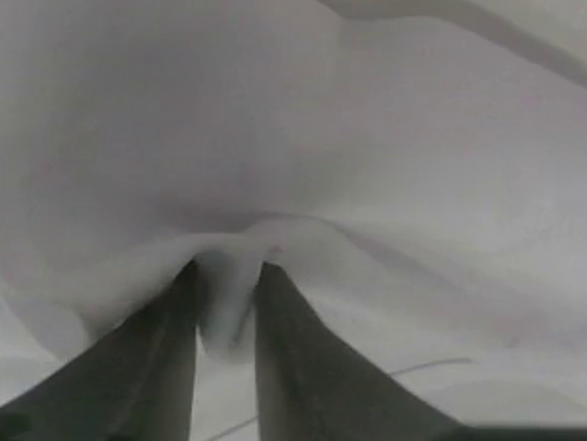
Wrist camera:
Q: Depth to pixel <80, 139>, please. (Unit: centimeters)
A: Around 13 centimeters.
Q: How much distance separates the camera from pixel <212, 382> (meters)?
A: Around 0.20 meters.
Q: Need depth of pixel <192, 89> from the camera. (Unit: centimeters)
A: Around 13 centimeters.
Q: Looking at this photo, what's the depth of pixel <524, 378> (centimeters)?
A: Around 22 centimeters.
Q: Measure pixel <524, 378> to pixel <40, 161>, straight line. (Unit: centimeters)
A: Around 15 centimeters.
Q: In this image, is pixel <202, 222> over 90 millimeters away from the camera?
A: Yes.
